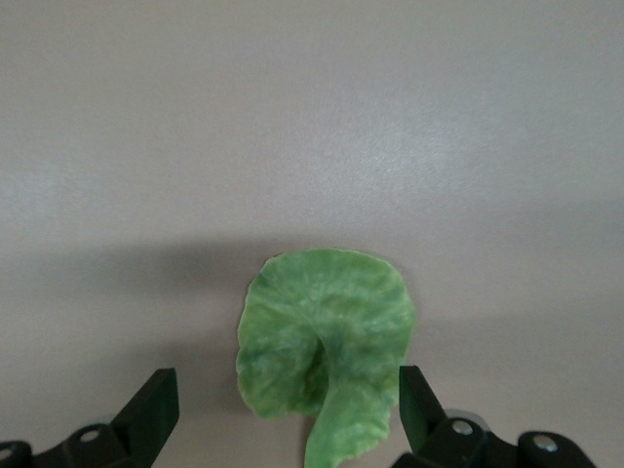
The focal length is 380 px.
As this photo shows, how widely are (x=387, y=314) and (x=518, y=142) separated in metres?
0.123

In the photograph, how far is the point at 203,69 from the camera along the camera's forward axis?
0.691ft

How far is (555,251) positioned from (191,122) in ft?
0.728

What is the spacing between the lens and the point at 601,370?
222mm

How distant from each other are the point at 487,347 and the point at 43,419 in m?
0.268

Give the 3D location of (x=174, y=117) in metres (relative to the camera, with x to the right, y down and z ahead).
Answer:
(-0.079, -0.067, 0.212)

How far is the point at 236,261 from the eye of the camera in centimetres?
21.7

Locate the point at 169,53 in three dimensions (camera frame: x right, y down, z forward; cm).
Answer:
(-8.2, -10.2, 21.0)

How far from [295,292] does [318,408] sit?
6.7cm

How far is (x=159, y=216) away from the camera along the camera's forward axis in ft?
0.708

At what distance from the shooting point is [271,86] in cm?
21.1

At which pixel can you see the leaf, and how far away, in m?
(324, 342), 0.202 m

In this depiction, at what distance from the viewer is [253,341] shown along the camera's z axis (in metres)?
0.207

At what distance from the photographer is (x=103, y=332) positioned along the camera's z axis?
220 millimetres

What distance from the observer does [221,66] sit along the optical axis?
0.691ft
